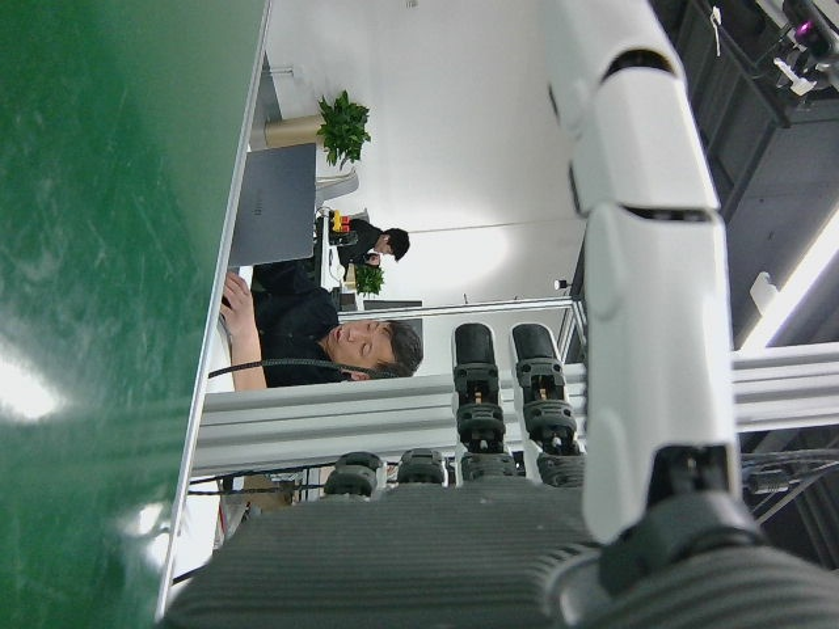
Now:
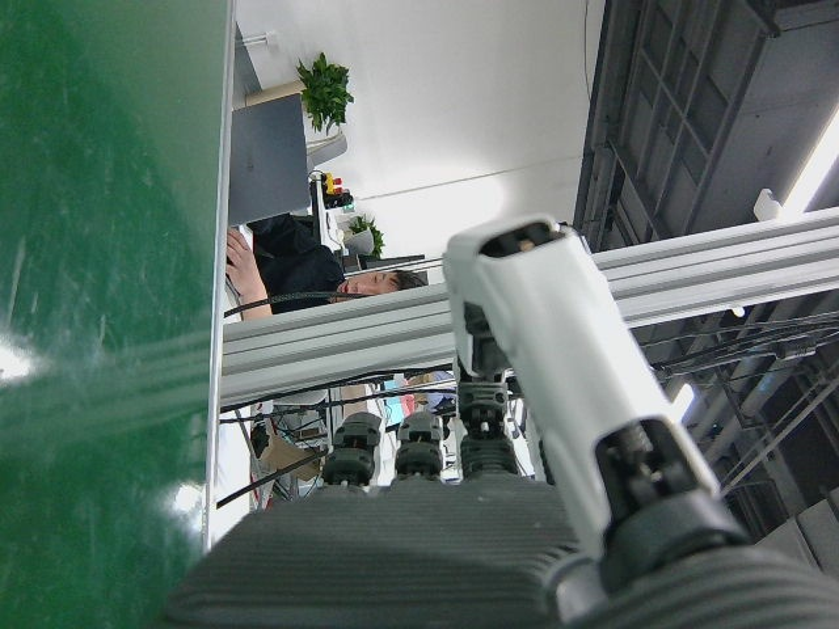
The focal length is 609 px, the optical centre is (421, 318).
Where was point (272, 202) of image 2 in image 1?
[275, 246]
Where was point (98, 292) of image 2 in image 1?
[75, 435]
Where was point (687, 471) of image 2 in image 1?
on the gripper
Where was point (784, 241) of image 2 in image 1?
[770, 374]
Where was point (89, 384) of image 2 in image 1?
[51, 537]
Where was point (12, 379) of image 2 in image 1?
out of view
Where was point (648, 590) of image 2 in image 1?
on the gripper
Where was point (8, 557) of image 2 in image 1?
out of view
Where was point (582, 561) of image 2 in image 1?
on the gripper
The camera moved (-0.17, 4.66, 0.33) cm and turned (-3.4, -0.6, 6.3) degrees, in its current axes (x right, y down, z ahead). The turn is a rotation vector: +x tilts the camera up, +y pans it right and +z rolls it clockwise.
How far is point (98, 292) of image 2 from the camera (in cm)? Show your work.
In image 1: (75, 435)
Lens distortion: small
With the camera's turn undone = (75, 435) rotated by (3.4, 0.6, -6.3) degrees = (100, 434)
Disparity in y = 434 − 292 = 142 px
Pixels from centre = 434 − 318 = 116 px
Depth = (focal length × move down − pixels from centre × move ahead) ÷ disparity = (609 × 4.66 − 116 × 0.33) ÷ 142 = (2837.94 − 38.28) ÷ 142 = 2799.66 ÷ 142 = 19.7 cm
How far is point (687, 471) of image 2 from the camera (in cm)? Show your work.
In image 1: it moves with the camera, so can't triangulate
Depth by eye ≈ 6.7 cm
